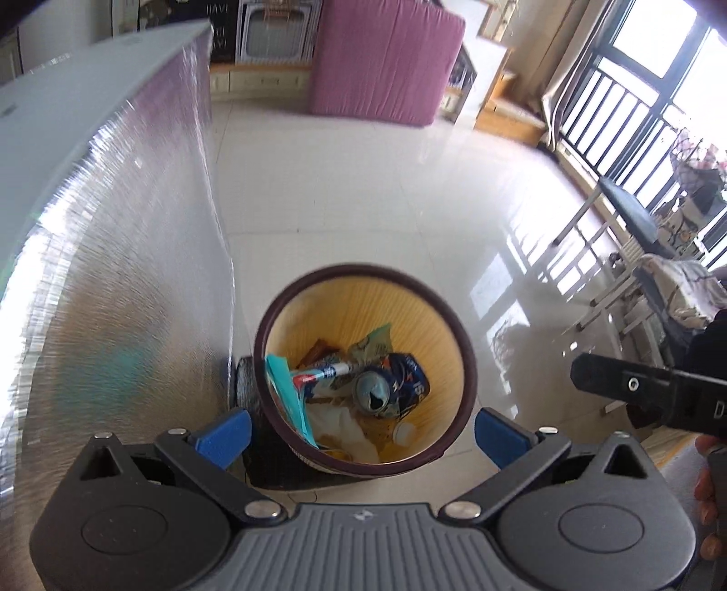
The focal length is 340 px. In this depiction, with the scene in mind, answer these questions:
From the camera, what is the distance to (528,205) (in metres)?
1.548

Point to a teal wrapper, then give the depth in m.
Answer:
[286,391], 0.312 m

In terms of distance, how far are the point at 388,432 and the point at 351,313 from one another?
0.542 feet

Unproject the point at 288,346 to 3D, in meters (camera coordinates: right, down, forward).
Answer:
(-0.095, 0.022, 0.418)

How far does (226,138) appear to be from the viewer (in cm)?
128.9

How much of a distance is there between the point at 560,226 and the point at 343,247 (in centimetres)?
125.2

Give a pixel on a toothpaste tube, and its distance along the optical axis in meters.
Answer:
(323, 374), 0.379 meters

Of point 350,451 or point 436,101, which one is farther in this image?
point 436,101

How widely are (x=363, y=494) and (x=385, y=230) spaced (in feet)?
2.859

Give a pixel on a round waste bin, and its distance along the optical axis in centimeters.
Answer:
(468,378), 37.0 centimeters

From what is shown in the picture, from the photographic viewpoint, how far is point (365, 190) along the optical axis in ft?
4.172

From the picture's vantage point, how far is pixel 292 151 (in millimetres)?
1316

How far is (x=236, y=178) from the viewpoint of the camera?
1.160 meters

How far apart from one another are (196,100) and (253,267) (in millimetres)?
717

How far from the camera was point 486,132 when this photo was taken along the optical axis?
1.937 meters

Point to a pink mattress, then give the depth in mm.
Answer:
[382, 64], 1302 mm

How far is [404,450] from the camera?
0.392 metres

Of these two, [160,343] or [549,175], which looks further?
[549,175]

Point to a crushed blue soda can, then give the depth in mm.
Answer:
(391, 387), 398 mm

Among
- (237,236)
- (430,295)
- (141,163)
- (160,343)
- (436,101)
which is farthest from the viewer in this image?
(436,101)

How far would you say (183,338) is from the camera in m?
0.280

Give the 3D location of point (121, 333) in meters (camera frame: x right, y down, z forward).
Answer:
(-0.138, 0.003, 0.156)
